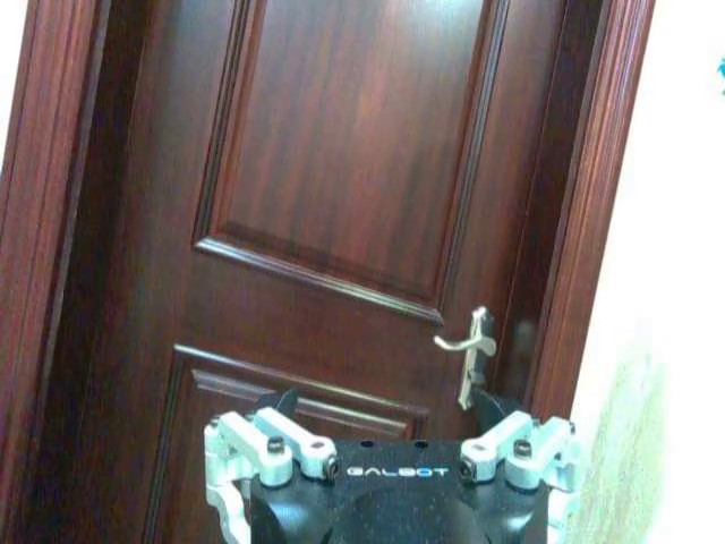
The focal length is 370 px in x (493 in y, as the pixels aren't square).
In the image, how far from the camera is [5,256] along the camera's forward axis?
0.493m

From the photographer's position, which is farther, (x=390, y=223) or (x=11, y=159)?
(x=390, y=223)

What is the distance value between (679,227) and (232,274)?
81.5 centimetres

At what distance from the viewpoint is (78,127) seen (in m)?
0.499

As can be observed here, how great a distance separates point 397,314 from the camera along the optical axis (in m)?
0.704

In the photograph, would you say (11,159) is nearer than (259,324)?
Yes

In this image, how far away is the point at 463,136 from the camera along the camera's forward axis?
70.8 centimetres

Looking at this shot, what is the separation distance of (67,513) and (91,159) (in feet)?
1.473

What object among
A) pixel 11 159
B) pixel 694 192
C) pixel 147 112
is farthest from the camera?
pixel 694 192

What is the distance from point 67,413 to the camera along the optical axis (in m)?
0.569

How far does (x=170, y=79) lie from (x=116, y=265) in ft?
0.808

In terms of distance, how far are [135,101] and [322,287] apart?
37.9cm

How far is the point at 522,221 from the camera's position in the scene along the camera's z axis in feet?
2.386

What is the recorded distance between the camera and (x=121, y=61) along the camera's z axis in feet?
1.795

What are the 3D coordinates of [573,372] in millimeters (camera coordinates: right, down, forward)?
(349, 127, 624)

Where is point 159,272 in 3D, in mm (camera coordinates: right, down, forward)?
(-353, 0, 618)

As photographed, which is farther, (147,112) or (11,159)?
(147,112)

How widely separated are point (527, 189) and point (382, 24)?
36.6cm

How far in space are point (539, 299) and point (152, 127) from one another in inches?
27.51

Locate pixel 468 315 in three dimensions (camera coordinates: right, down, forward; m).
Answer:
(0.197, 0.063, 0.729)

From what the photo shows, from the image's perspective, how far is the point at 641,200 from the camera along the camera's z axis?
66.4cm

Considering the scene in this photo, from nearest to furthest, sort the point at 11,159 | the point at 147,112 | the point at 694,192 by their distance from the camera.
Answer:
1. the point at 11,159
2. the point at 147,112
3. the point at 694,192

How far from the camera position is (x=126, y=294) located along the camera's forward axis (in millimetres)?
608
